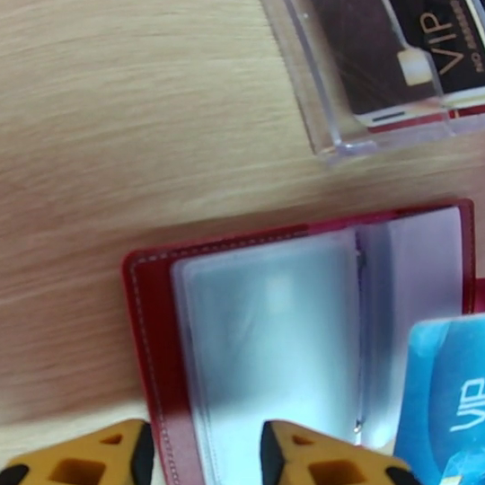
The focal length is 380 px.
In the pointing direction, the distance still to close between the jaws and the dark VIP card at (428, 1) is 1.7 inches.
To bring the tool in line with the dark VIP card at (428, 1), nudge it right.
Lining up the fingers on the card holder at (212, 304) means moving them 0.0 inches to the right and 0.8 inches up.
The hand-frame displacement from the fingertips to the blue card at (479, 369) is 3.2 inches to the right, 0.5 inches up and 0.0 inches back.
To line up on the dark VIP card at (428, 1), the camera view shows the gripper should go up.
